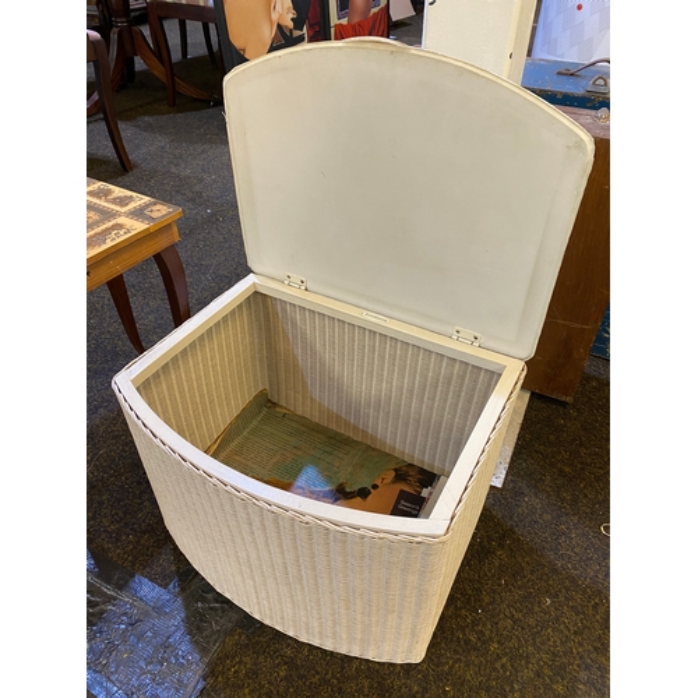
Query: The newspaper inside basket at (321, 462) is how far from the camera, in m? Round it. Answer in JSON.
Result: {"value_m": 1.25}
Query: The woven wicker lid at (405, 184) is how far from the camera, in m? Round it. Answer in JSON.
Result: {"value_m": 1.00}
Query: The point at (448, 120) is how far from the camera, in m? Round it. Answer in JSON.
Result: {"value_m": 0.93}
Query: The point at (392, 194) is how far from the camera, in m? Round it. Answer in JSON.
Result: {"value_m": 1.02}
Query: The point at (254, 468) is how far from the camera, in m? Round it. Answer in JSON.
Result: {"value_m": 1.23}
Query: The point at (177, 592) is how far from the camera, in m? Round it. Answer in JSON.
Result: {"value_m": 1.20}
